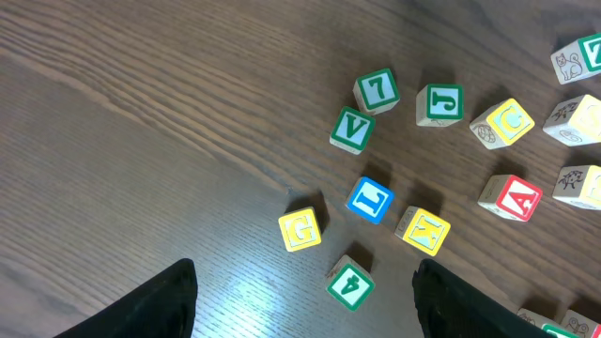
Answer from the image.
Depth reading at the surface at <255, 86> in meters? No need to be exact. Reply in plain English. I'd say 0.30 meters.
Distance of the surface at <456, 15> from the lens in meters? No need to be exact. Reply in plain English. 0.29 meters, roughly.
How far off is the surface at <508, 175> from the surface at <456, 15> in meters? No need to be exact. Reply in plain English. About 0.16 meters, straight-line.
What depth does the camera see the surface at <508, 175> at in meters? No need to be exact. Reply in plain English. It's about 0.25 meters away.
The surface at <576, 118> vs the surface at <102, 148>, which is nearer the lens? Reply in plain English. The surface at <576, 118> is closest.
